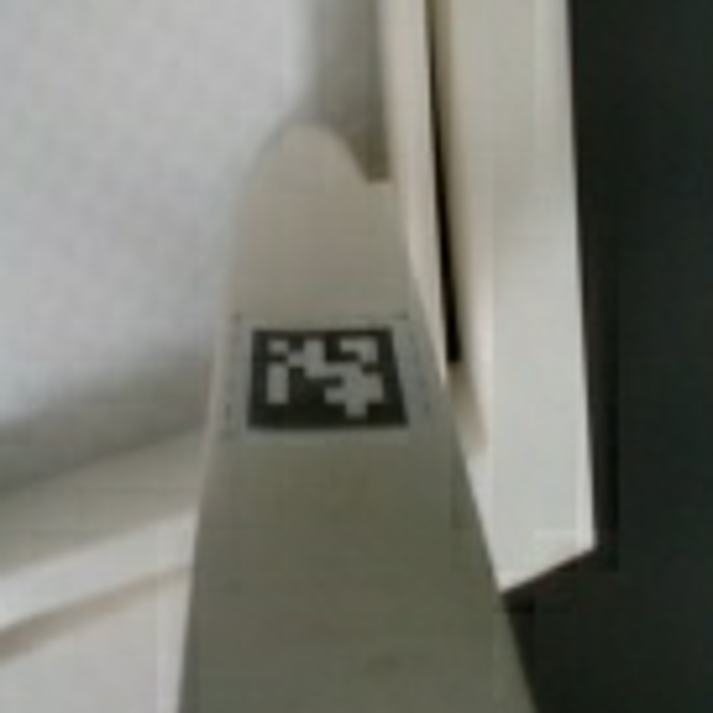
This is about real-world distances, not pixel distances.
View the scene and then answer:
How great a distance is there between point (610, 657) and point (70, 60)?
0.513 ft

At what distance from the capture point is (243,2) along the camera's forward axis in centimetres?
17.7

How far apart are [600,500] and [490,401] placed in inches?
2.14

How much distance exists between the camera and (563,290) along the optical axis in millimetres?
166

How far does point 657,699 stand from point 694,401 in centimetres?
4.8

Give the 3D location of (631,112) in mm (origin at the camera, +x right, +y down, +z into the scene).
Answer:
(61, -30, 191)

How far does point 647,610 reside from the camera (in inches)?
8.57

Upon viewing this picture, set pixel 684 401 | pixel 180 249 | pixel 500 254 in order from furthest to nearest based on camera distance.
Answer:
pixel 684 401, pixel 180 249, pixel 500 254

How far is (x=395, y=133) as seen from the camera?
16.4cm

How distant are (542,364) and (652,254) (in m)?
0.045

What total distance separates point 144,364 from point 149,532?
0.087ft

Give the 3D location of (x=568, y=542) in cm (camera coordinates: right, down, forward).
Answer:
(4.4, 2.2, 17.7)

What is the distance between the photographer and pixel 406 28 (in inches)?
6.16

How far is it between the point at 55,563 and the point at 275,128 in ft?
0.235

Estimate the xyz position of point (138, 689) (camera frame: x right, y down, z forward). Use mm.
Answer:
(-48, 41, 177)

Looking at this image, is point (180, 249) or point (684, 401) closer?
point (180, 249)

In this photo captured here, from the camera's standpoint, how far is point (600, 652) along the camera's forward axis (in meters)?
0.219

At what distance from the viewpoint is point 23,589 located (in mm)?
173

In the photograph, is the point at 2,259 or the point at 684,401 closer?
the point at 2,259

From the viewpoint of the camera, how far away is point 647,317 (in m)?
0.201

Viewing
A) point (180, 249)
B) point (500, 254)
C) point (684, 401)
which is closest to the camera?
point (500, 254)

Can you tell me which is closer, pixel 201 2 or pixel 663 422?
pixel 201 2

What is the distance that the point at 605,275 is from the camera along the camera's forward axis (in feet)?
0.650
